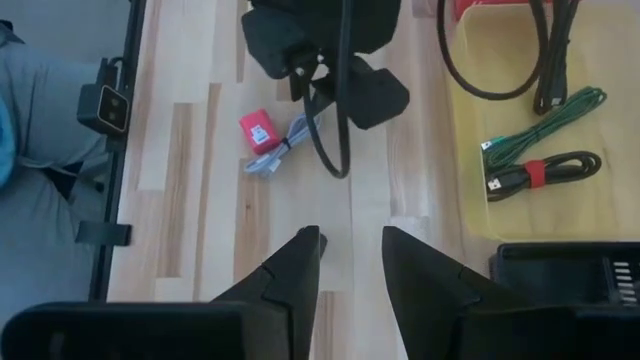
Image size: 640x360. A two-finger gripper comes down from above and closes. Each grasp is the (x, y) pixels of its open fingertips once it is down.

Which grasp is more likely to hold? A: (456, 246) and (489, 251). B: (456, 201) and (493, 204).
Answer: B

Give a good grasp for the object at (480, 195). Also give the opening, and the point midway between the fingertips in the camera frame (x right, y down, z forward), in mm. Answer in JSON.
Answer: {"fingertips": [[460, 178], [492, 182]], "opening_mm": 32, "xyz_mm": [161, -2, 334]}

